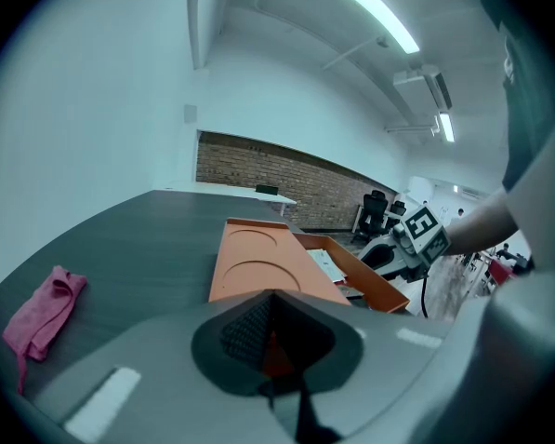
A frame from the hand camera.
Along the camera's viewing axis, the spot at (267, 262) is 0.6 feet out.
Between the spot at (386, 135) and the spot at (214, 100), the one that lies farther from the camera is the spot at (386, 135).
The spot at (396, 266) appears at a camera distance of 0.7 feet.
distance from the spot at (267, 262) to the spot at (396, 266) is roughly 0.8 feet
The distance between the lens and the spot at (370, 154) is 8.0 feet.
